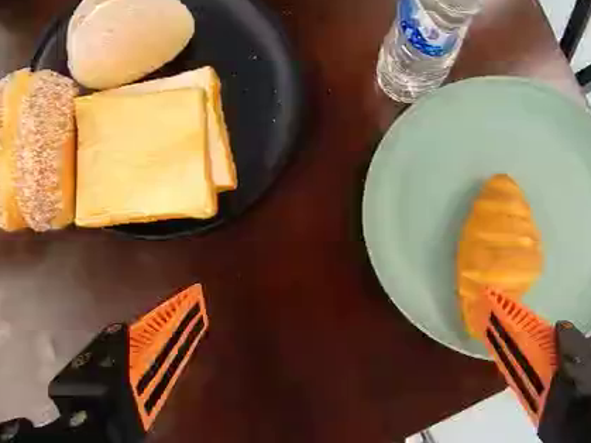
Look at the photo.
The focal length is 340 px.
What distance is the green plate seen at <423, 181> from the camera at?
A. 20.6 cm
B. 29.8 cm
B
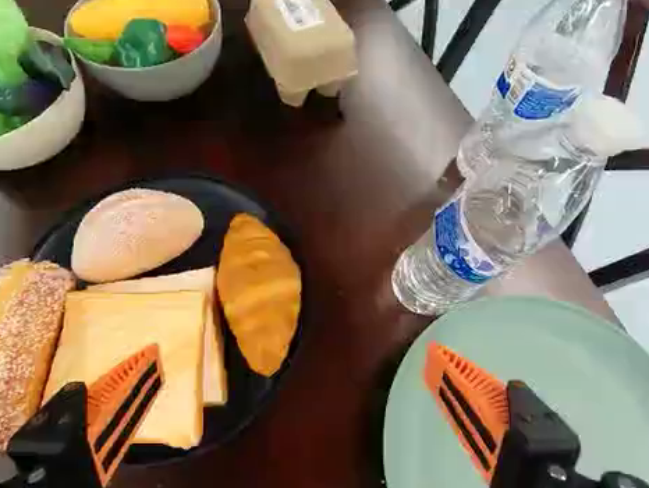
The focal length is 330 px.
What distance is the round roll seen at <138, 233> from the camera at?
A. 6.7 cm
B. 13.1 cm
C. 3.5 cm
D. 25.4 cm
D
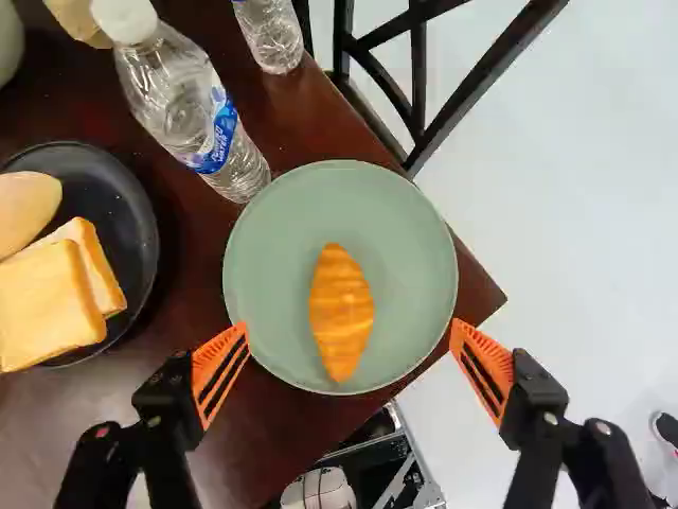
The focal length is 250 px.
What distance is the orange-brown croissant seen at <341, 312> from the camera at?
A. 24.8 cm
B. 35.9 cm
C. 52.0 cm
A
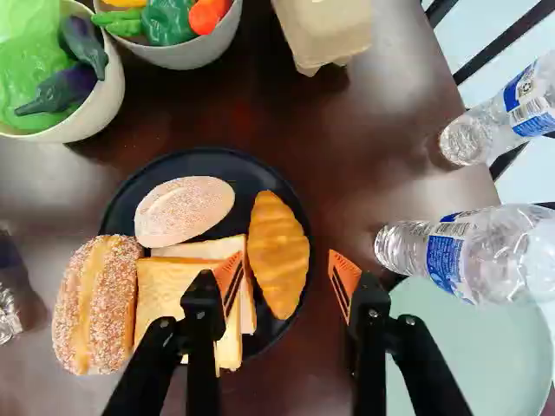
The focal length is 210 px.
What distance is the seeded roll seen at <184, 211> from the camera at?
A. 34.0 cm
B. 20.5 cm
B
